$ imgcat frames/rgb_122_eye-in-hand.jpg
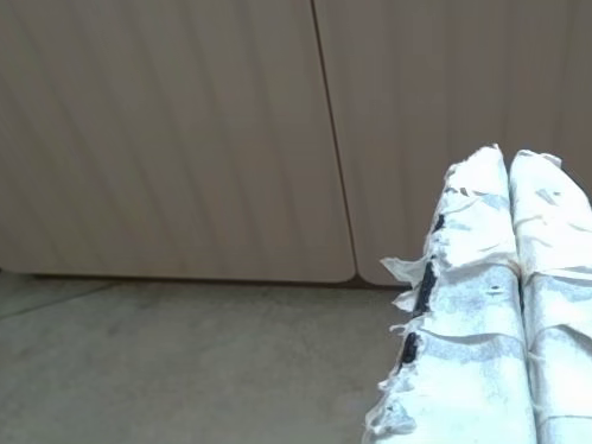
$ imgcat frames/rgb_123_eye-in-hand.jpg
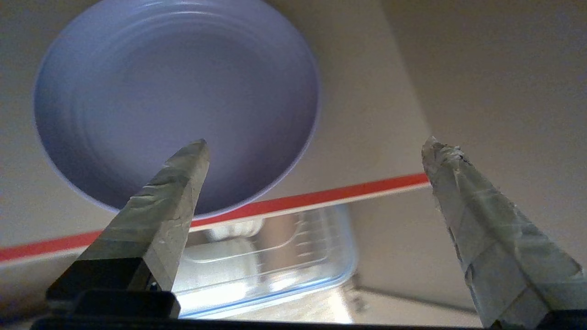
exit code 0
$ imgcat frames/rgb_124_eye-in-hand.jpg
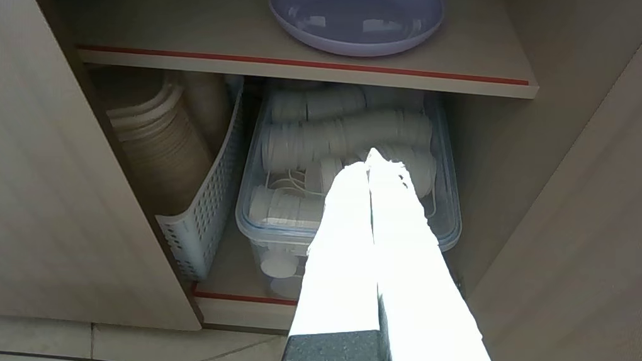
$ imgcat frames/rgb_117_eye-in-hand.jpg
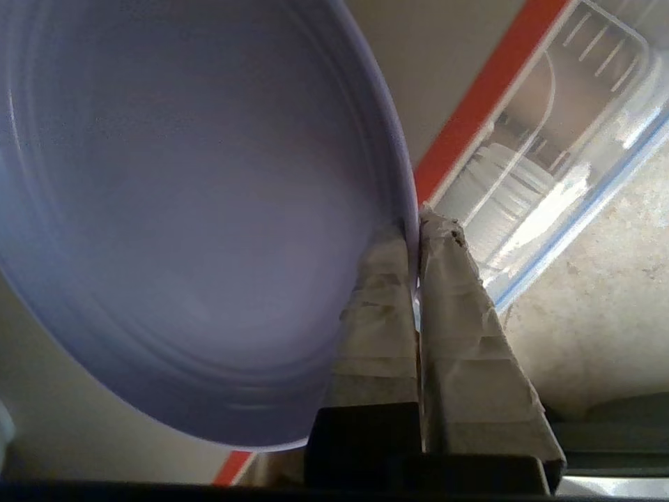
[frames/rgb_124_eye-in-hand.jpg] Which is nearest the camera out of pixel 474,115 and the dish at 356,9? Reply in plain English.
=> Between pixel 474,115 and the dish at 356,9, the one that comes first in depth is the dish at 356,9.
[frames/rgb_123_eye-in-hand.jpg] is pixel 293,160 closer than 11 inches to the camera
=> Yes.
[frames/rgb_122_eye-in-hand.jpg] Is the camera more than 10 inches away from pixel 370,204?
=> Yes.
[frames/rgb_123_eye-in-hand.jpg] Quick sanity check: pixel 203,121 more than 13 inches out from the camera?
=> No.
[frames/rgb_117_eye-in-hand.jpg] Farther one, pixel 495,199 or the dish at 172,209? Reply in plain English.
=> As for pixel 495,199 and the dish at 172,209, the farther away is pixel 495,199.
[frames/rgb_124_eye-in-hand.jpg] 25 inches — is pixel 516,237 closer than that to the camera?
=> Yes.
